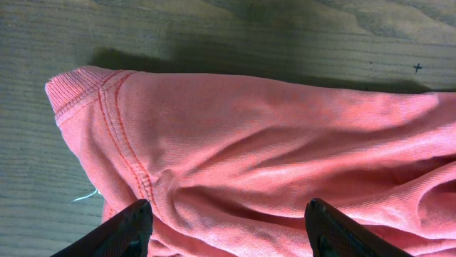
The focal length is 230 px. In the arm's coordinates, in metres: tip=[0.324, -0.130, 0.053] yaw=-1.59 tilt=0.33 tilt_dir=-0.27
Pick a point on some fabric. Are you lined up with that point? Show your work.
Fabric: pixel (225, 146)
Where the gripper would land: (221, 173)
Gap right in the picture ~ 0.003 m
Gap up in the picture ~ 0.017 m
Picture right, in the arm's axes = (cos(yaw), sin(yaw)) = (cos(-1.59), sin(-1.59)) = (-0.019, -1.000)
Picture up, in the arm's axes = (-sin(yaw), cos(yaw)) = (1.000, -0.019)
Move = gap right * picture right + gap up * picture up = 0.003 * (-0.019, -1.000) + 0.017 * (1.000, -0.019) = (0.017, -0.003) m
New position = tip + move = (0.324, -0.130) + (0.017, -0.003) = (0.341, -0.133) m
Distance to move = sqrt(0.017**2 + (-0.003)**2) = 0.017 m
Lined up (within 0.02 m)? 0.017 < 0.02, so yes
